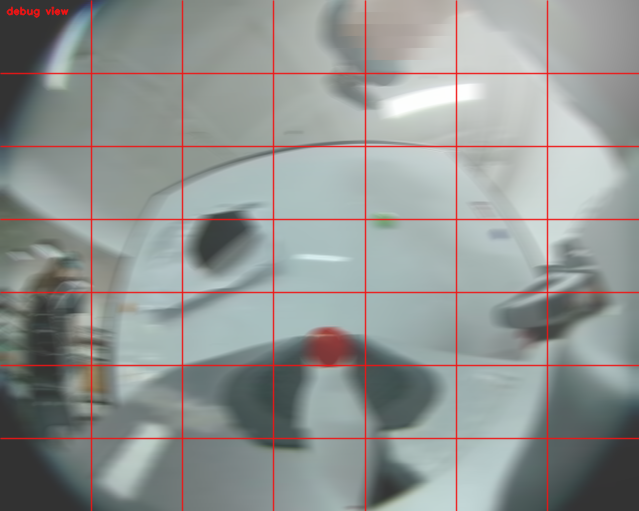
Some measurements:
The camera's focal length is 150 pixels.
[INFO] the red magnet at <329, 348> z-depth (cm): 11
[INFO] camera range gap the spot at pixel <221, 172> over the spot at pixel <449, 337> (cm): 22
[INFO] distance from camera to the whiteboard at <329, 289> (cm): 20
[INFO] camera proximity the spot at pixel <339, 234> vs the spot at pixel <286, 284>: spot at pixel <286, 284>
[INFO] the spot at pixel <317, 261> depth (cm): 22
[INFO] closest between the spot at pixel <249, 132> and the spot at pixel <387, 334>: spot at pixel <387, 334>
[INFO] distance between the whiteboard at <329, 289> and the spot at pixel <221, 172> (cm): 49
